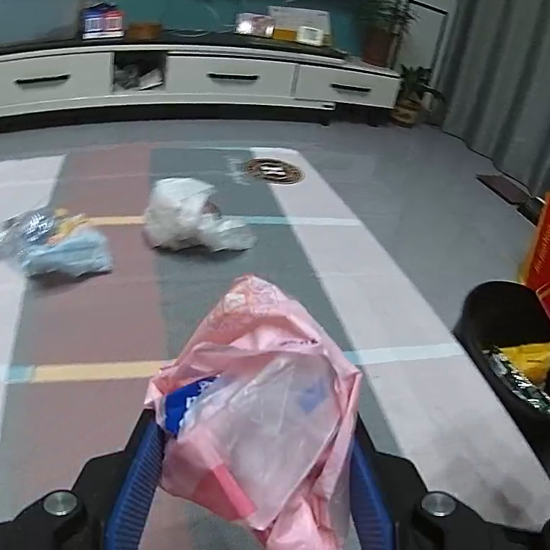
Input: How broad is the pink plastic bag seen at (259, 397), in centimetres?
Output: About 5.2 cm, judging by the image.
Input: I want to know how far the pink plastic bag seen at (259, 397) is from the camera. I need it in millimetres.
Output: It's roughly 96 mm from the lens.
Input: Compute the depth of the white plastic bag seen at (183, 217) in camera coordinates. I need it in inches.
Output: Somewhere near 15.2 in.
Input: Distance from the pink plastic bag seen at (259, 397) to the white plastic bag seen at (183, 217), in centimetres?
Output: approx 31.2 cm
